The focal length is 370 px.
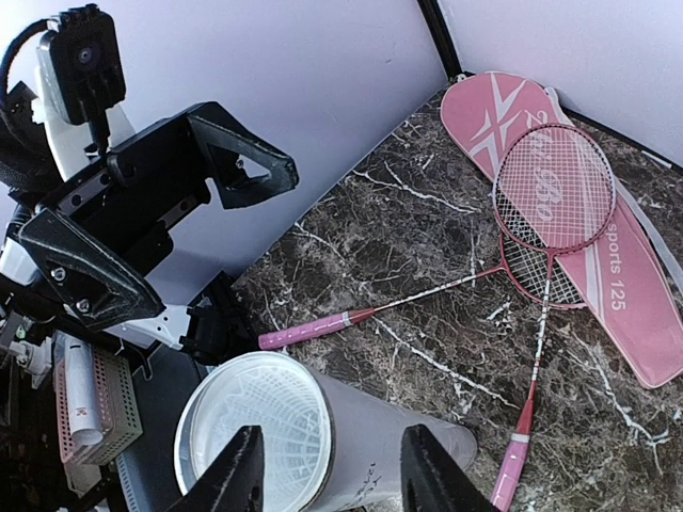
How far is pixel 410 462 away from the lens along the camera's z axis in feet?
0.27

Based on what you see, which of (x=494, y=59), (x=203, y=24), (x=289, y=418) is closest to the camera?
(x=289, y=418)

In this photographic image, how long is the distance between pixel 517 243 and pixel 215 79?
0.55m

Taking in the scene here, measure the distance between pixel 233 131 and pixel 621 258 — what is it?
498 millimetres

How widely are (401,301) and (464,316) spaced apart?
0.10 meters

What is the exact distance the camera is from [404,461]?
88 millimetres

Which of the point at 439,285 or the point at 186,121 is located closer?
the point at 186,121

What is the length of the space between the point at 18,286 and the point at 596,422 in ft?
2.48

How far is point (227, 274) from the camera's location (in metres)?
0.79

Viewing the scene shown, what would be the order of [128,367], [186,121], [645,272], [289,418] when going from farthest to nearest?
[128,367], [645,272], [186,121], [289,418]

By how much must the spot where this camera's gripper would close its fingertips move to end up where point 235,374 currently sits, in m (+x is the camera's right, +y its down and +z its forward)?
(-0.038, -0.006, 0.041)

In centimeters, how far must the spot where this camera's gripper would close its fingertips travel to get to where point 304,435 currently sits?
2.6

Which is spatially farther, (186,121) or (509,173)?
(509,173)

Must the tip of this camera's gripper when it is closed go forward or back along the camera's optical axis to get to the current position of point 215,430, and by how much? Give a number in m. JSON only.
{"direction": "forward", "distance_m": 0.033}

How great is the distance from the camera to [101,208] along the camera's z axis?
0.17 m

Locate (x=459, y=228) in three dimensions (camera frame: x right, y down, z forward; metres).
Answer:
(0.204, -0.044, 0.559)

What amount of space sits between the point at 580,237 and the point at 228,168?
46.7cm

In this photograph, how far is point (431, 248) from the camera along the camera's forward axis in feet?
1.86

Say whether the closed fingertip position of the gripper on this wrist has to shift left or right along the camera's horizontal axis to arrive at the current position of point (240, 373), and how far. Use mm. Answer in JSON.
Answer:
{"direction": "left", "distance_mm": 36}

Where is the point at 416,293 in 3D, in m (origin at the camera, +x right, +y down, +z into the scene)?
(0.129, 0.056, 0.542)

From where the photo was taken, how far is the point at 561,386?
14.81 inches

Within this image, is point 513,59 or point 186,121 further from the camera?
point 513,59

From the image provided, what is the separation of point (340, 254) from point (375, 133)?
307 millimetres

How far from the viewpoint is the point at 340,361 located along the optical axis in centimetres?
54.7

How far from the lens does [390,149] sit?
72.2cm

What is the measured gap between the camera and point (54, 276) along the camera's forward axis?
13.5 cm

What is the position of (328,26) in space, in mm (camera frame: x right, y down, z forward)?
(-6, -427, 587)
